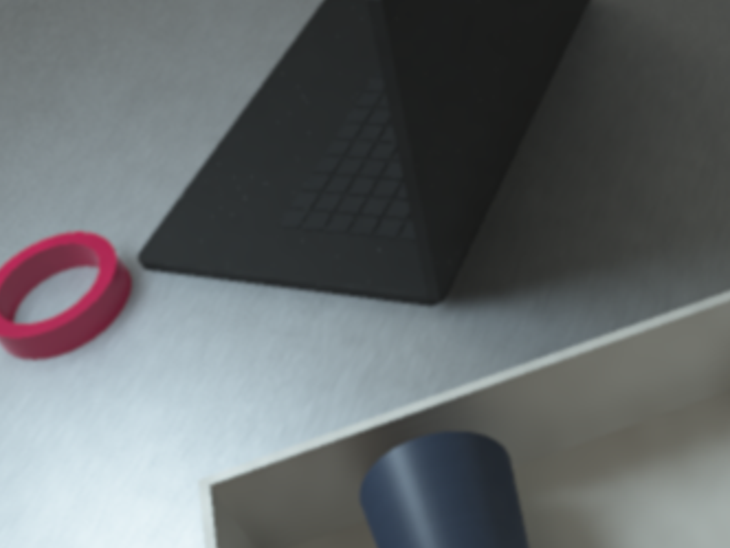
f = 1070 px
Query: hey which is further back, the spot at pixel (658, 14) or the laptop at (445, 75)
Answer in a sentence.
Result: The spot at pixel (658, 14) is further.
Query: What's the as-the-crow-flies distance from the spot at pixel (658, 14) to the laptop at (445, 75)? (in millimeters) Answer in a sentence.
Result: I get 306 millimeters.
Query: How far away from the viewer does the spot at pixel (574, 377) sit? (in millimeters) Tell me briefly.
Result: 535 millimeters or so.
Query: I'm trying to figure out if the spot at pixel (330, 111) or the spot at pixel (717, 359) is closer to the camera. Which? Answer in a sentence.
Result: The spot at pixel (717, 359) is nearer.
Query: Give me the range from the camera to the spot at pixel (687, 375). (in millimeters) Answer in a sentence.
Result: I'd estimate 551 millimeters.
Query: dist the spot at pixel (574, 377) to the spot at pixel (621, 401)? (in millimeters) Tell me briefly.
Result: About 38 millimeters.
